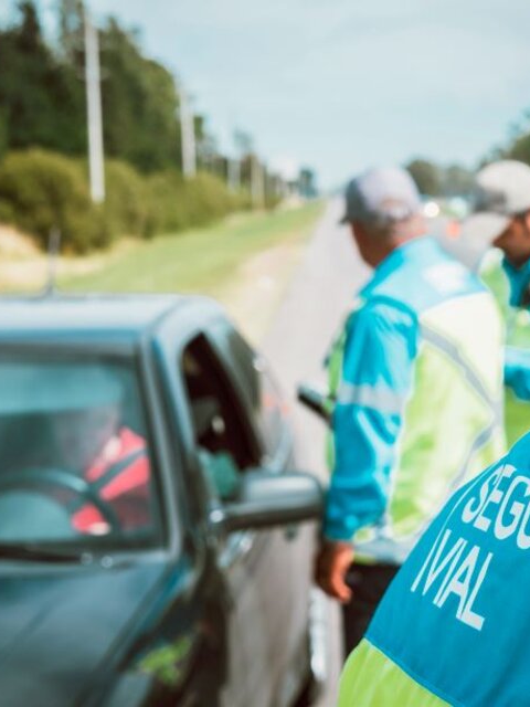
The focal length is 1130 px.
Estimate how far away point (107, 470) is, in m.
3.186
